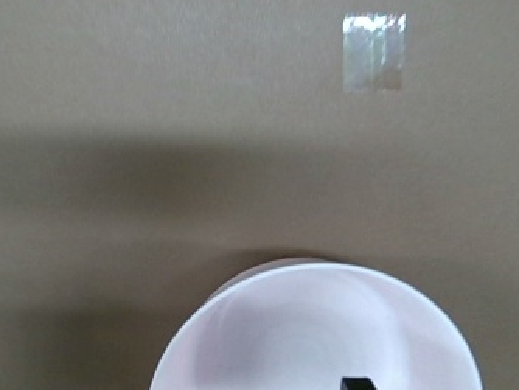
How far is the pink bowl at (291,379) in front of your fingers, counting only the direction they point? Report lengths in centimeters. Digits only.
8.6

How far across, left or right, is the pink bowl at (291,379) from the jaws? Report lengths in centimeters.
right: 4.8

